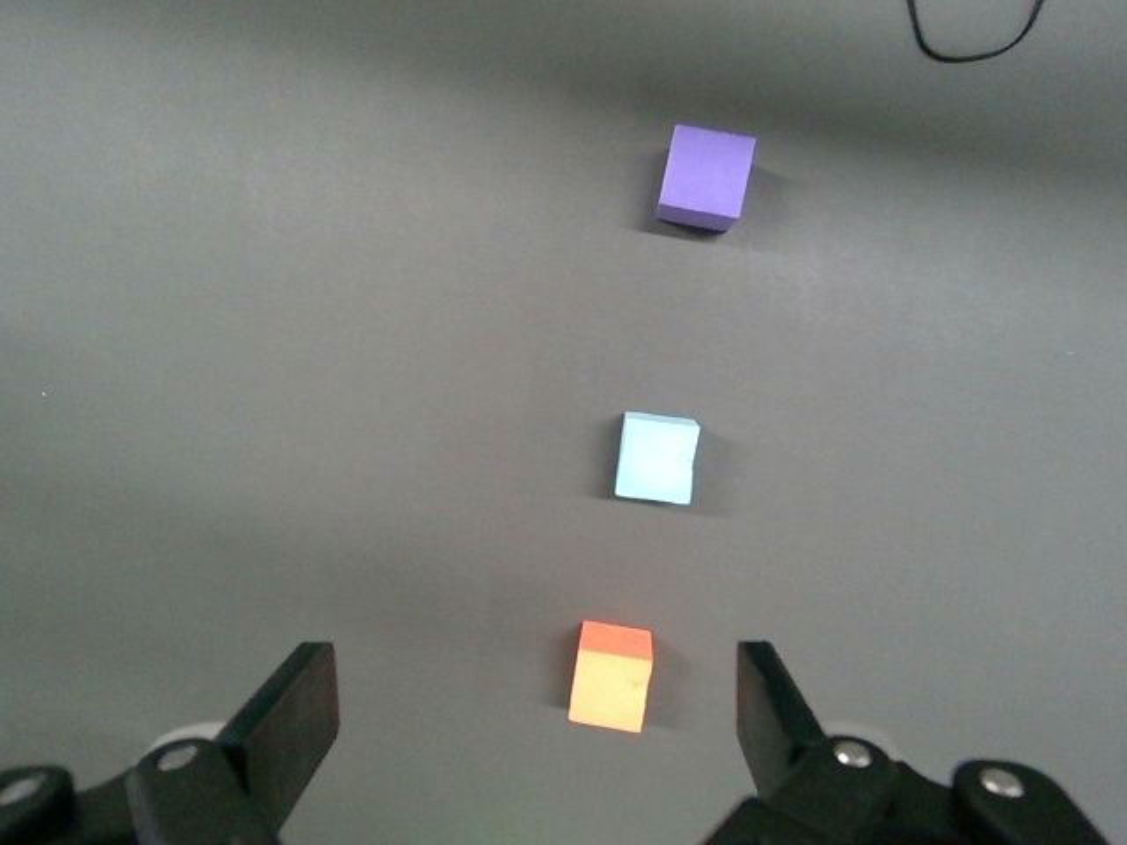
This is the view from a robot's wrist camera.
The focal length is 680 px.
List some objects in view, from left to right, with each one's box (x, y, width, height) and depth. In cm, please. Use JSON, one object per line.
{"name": "orange cube", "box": [569, 621, 84, 111], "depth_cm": 55.0}
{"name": "light blue cube", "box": [615, 412, 86, 93], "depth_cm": 55.0}
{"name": "purple cube", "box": [657, 125, 98, 107], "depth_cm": 51.0}

